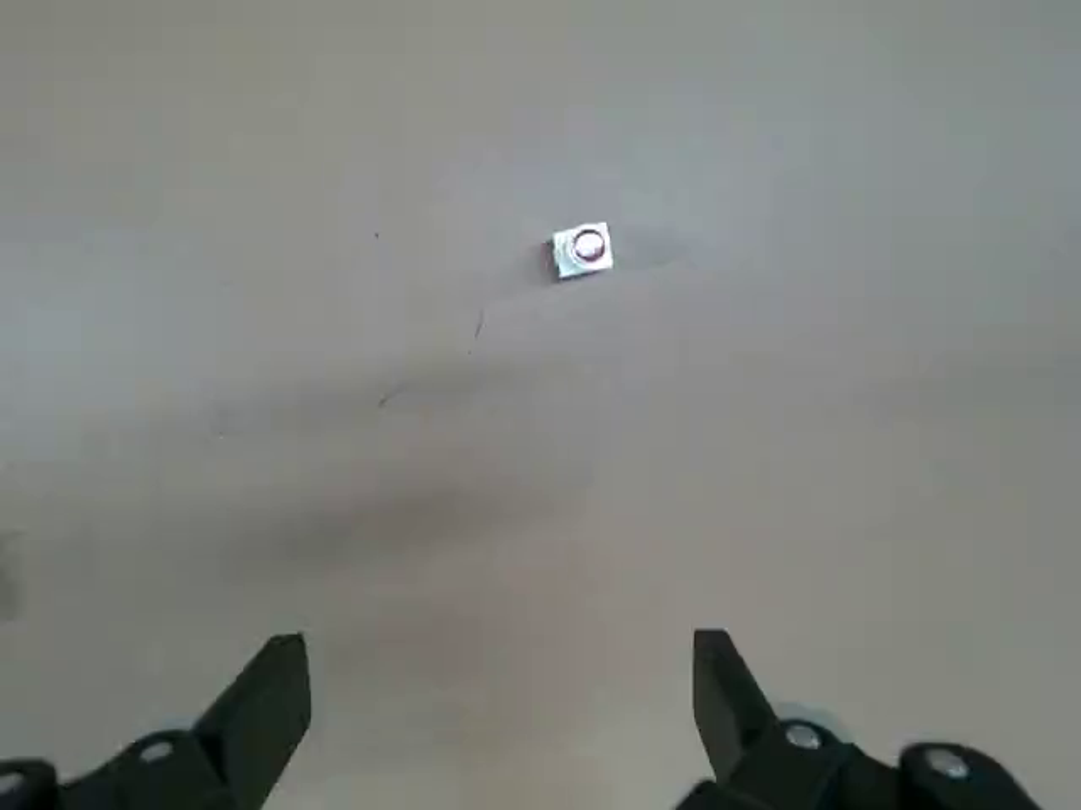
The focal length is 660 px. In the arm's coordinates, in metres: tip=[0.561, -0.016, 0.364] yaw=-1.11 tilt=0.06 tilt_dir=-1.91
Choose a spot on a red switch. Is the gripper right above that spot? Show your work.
Red switch: pixel (583, 250)
Going straight down, the gripper lands at: (513, 403)
Error right in the image: about 0.050 m
Error up in the image: about 0.114 m
Image right, in the arm's axes = (cos(yaw), sin(yaw)) = (cos(-1.11), sin(-1.11)) = (0.445, -0.896)
Image up, in the arm's axes = (-sin(yaw), cos(yaw)) = (0.896, 0.445)
Move = error right * image right + error up * image up = 0.050 * (0.445, -0.896) + 0.114 * (0.896, 0.445) = (0.124, 0.006) m
Target = tip + move = (0.561, -0.016) + (0.124, 0.006) = (0.685, -0.010) m
Length of the move = sqrt(0.124^2 + 0.006^2) = 0.124 m
Lined up (within 0.02 m)? 0.124 >= 0.02, so no
